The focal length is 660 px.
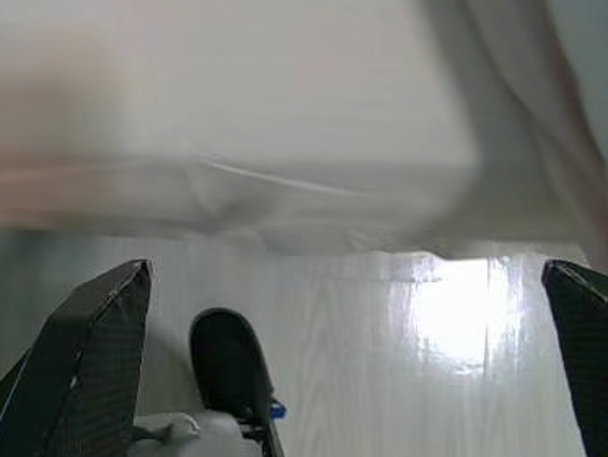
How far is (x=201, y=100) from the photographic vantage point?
0.255 meters

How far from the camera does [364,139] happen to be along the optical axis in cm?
24.8

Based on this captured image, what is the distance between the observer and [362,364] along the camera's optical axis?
0.675 metres

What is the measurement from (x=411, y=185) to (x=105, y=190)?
0.442 ft

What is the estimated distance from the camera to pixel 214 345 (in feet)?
2.187

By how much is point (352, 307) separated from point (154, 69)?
45.7 cm

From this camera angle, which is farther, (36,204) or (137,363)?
(36,204)

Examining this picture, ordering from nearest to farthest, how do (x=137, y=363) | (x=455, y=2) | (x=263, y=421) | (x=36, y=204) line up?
(x=137, y=363), (x=455, y=2), (x=36, y=204), (x=263, y=421)

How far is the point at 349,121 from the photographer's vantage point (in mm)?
248

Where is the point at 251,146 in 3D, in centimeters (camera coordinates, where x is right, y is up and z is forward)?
(-2.0, 3.2, 25.5)

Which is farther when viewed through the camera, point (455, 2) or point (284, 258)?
point (284, 258)

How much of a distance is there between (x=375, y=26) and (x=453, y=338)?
0.486 meters

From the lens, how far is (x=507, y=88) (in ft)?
0.792

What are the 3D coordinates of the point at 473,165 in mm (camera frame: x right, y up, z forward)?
(64, 24, 251)

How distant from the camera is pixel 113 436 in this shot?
0.092 m

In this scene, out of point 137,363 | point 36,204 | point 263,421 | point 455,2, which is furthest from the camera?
point 263,421

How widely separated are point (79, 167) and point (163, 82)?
0.177 ft

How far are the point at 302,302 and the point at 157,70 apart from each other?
0.444 meters

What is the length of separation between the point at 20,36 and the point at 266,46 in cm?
10.3

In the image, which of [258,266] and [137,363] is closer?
[137,363]

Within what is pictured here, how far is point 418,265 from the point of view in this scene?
683mm

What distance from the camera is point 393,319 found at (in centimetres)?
67.9

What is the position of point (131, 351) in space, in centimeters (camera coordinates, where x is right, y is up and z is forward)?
(-2.7, -1.9, 10.4)
